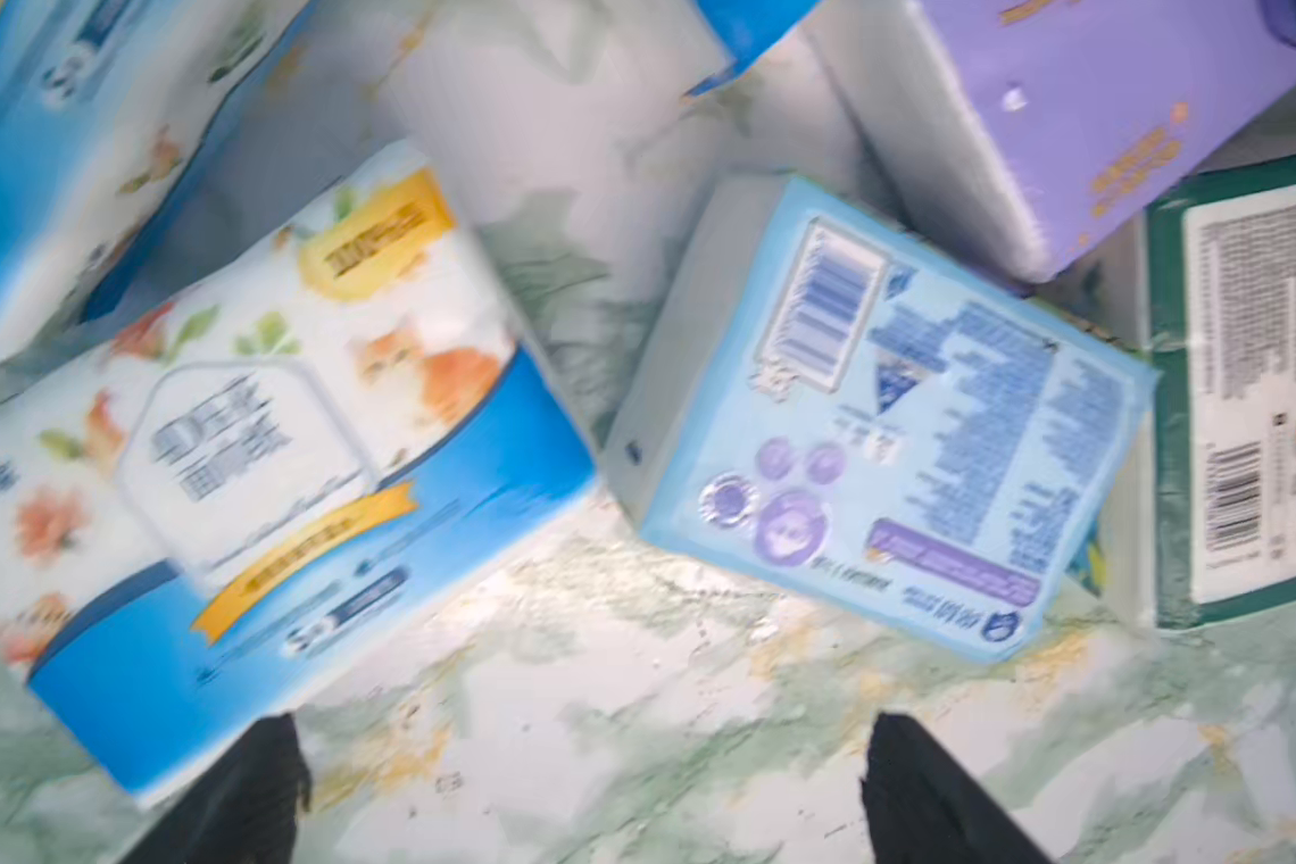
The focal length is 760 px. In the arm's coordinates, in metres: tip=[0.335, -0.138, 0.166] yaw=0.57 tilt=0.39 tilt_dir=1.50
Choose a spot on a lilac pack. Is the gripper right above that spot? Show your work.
Lilac pack: at (1090, 8)
Going straight down, the gripper lands at: (483, 502)
Offset right in the picture ~ 0.154 m
Offset up in the picture ~ 0.107 m
Picture right, in the arm's axes = (cos(yaw), sin(yaw)) = (cos(0.57), sin(0.57)) = (0.842, 0.540)
Picture up, in the arm's axes = (-sin(yaw), cos(yaw)) = (-0.540, 0.842)
Move = offset right * picture right + offset up * picture up = 0.154 * (0.842, 0.540) + 0.107 * (-0.540, 0.842) = (0.072, 0.173) m
Target = tip + move = (0.335, -0.138) + (0.072, 0.173) = (0.407, 0.035) m
Length of the move = sqrt(0.072**2 + 0.173**2) = 0.187 m
Lined up (within 0.02 m)? 0.187 >= 0.02, so no
